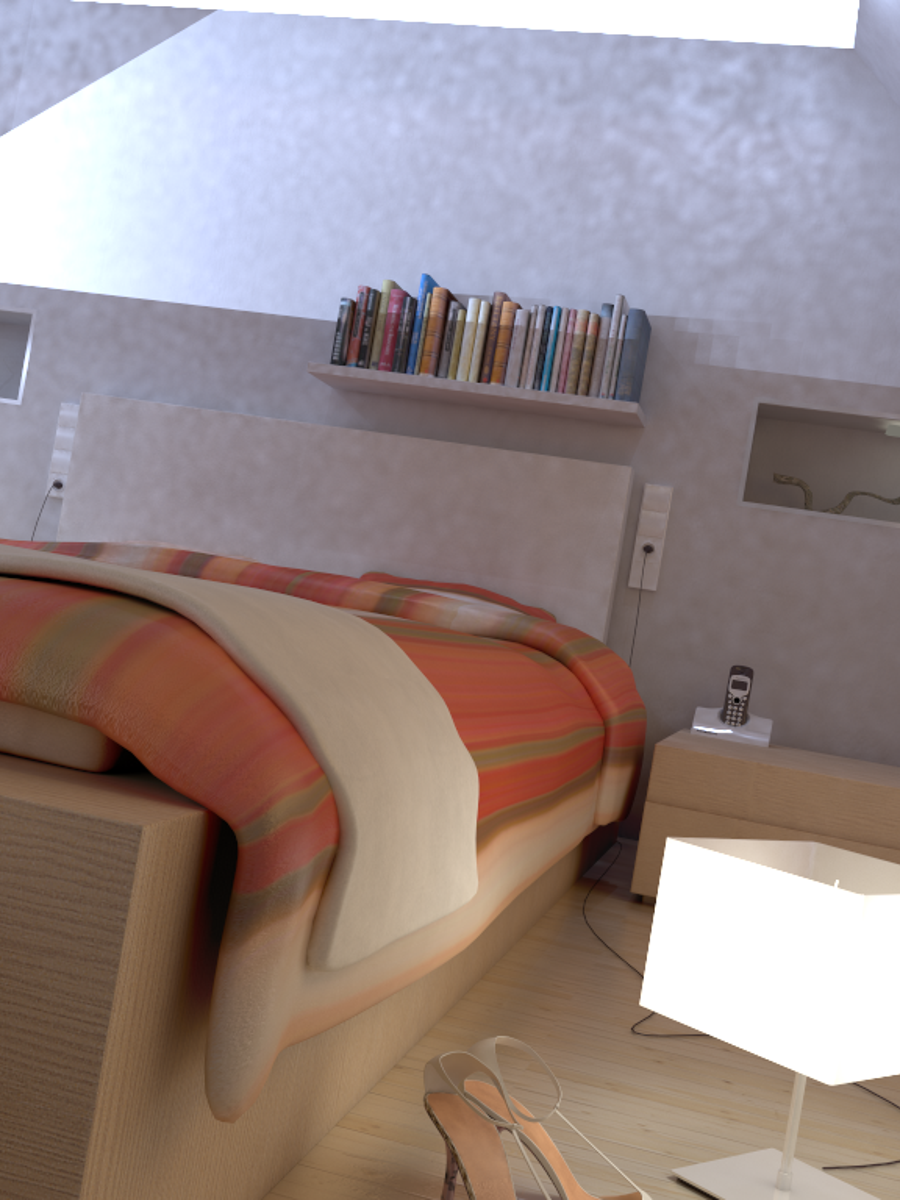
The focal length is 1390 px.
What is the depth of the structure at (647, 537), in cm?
378.6
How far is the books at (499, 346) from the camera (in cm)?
379.5
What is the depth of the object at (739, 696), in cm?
352.2
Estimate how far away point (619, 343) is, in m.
3.657
